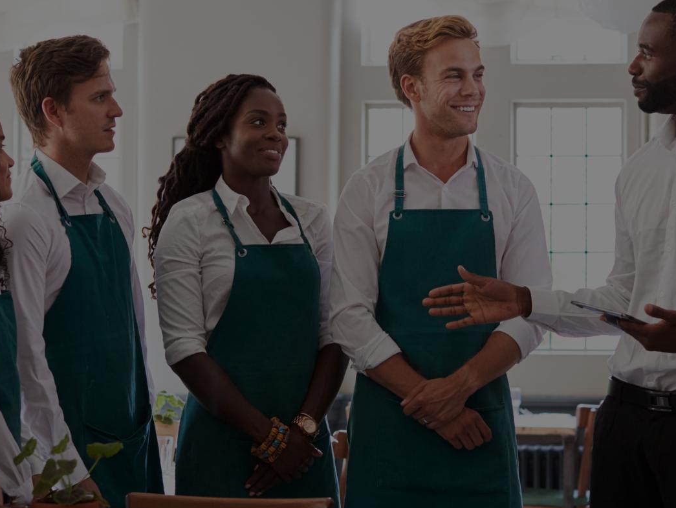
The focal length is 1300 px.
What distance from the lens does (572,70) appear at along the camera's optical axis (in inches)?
283

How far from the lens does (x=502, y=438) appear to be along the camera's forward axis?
294cm

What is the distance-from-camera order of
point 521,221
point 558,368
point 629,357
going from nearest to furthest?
point 629,357 → point 521,221 → point 558,368

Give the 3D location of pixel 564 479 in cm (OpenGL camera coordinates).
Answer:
(102, -101, -580)

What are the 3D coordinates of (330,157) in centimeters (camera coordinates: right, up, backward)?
(-4, 53, -720)

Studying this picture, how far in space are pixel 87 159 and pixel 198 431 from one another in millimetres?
687

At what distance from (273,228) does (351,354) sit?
40 cm

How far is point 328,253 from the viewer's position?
10.8ft

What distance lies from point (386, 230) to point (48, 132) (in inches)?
32.2

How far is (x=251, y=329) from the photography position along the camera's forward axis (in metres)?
3.06

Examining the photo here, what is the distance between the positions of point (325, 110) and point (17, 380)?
4.69 m

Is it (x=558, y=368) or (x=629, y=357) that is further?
(x=558, y=368)

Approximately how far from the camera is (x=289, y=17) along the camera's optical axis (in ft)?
23.8

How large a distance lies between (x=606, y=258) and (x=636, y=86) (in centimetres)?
476

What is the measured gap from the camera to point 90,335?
9.67ft

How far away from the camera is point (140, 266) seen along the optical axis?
7.46 metres

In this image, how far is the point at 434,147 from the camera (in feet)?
10.0

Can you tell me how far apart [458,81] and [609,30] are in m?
4.01

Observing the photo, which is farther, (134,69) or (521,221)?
(134,69)

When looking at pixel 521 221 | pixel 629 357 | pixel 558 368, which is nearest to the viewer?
pixel 629 357

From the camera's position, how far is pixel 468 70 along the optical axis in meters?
3.01

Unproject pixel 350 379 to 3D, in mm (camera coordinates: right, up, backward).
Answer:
(72, -691, -7158)

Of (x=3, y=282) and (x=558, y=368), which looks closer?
(x=3, y=282)
